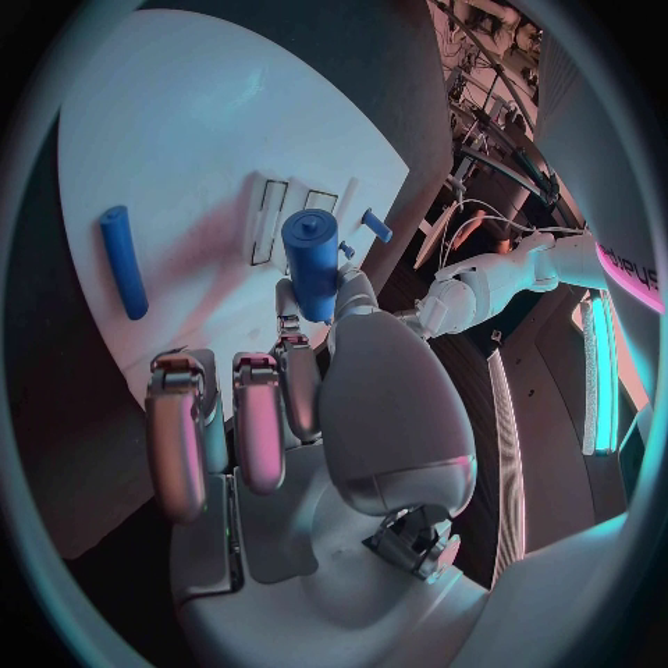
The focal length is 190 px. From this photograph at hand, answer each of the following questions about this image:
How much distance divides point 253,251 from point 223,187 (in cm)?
4.6

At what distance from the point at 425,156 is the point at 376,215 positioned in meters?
0.170

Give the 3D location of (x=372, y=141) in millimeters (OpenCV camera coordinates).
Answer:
(46, -163, 156)

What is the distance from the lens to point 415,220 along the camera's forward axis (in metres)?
0.514

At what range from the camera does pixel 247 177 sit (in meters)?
0.096

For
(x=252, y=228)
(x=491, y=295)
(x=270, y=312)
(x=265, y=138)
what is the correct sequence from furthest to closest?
(x=491, y=295) > (x=270, y=312) > (x=252, y=228) > (x=265, y=138)

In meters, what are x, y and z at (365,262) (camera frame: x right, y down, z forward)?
(0.079, -0.125, 0.397)

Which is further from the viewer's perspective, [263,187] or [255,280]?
[255,280]

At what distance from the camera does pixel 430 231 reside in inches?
54.15

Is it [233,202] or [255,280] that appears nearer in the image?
[233,202]

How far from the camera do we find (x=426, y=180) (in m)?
0.363

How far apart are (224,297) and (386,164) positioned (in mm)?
233

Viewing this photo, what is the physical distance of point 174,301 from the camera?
4.08 inches

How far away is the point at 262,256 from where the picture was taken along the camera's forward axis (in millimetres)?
137

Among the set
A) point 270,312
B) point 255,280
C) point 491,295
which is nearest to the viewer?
point 255,280

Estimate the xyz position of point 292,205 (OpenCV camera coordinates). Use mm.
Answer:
(-27, -75, 123)

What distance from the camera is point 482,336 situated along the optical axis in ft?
7.834

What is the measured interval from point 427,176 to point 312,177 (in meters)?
0.384

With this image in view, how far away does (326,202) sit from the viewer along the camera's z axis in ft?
0.467

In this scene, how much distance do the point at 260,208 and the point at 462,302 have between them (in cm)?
34.4

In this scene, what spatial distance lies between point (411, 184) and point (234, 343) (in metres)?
0.386

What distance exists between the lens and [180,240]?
0.277 ft

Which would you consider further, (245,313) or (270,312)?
(270,312)
